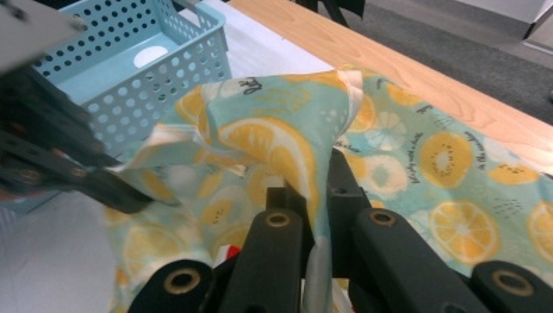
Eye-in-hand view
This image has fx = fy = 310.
Input: From this vantage point, how far off is the spot at [237, 141]?
Output: Approximately 11.3 cm.
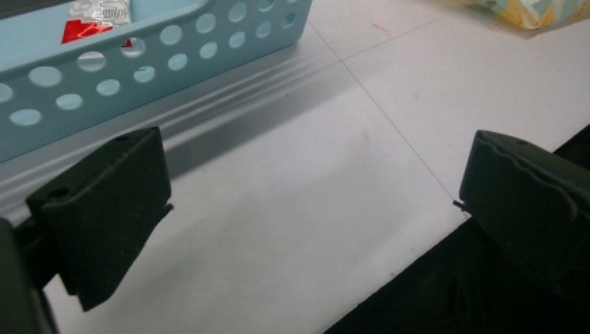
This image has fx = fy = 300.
Input: From this vantage point, how far off is the spot at [102, 309]?
Output: Approximately 11.1 cm.
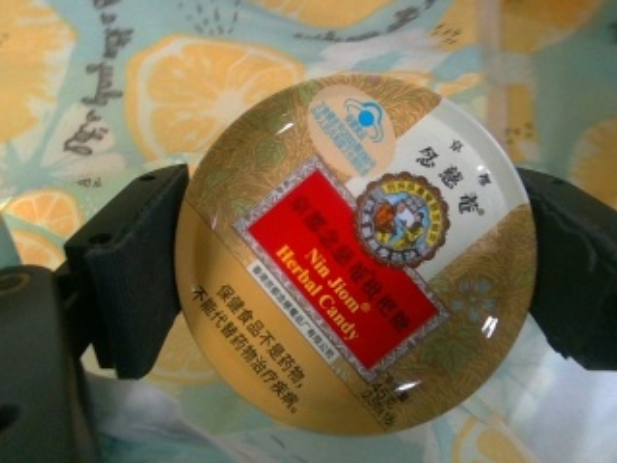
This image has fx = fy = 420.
Input: From this vantage point, how far off is the spot at [411, 172]?
Output: Approximately 7.3 cm.
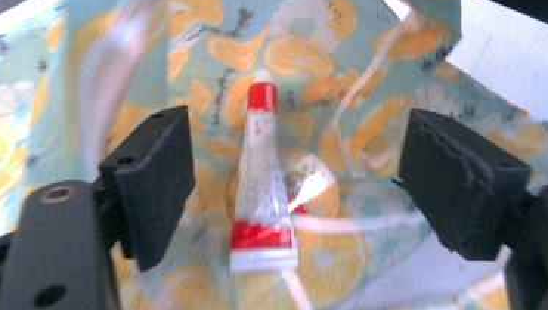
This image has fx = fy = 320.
Input: From this vantage point, how far off is the spot at [279, 173]?
Output: Approximately 18.4 cm.
